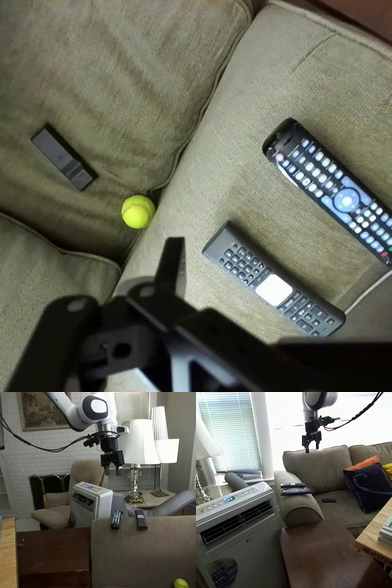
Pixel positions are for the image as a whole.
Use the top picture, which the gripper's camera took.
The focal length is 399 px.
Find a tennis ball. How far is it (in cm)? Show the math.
Location: (139, 211)
Edges: (128, 226), (146, 197)
Size in the image = √((146 - 128)² + (226 - 197)²) = 34 px
Real size ≈ 6.6 cm
Depth = focal length × real size / size in the image = 399 × 6.6 / 34 = 77.5 cm
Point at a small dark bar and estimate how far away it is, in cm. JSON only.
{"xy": [62, 155], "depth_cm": 74.5}
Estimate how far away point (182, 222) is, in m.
0.54
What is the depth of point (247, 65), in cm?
55.2
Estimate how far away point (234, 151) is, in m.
0.49
